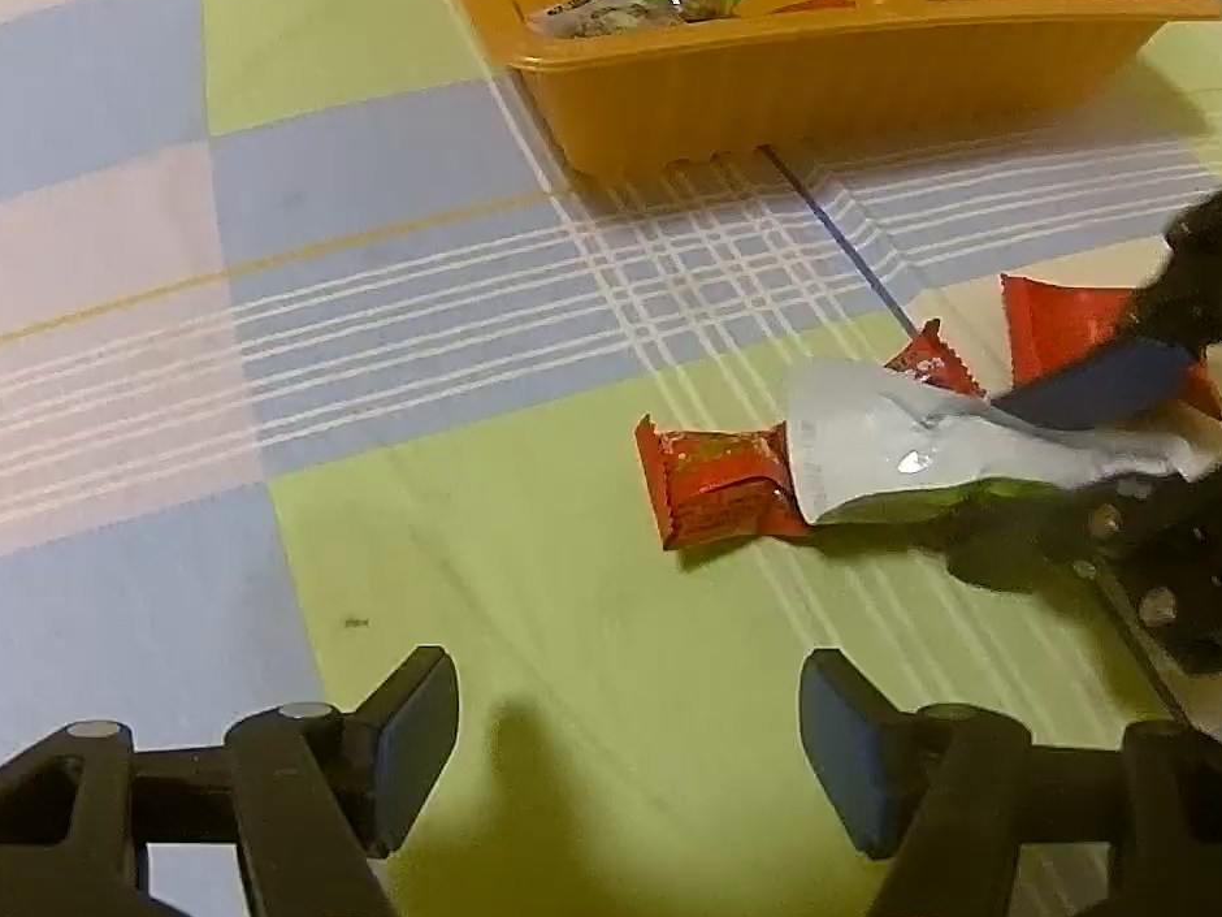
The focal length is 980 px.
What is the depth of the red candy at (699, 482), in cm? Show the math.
Physical span ≈ 3.2 cm
Edges: (647, 491), (788, 467)
Apparent span = √((788 − 647)² + (491 − 467)²) = 143 px
Distance from the camera = focal length × physical span / apparent span = 980 × 3.2 / 143 = 21.9 cm
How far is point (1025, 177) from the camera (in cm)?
31.2
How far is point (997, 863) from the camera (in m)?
0.070
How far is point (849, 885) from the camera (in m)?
0.175
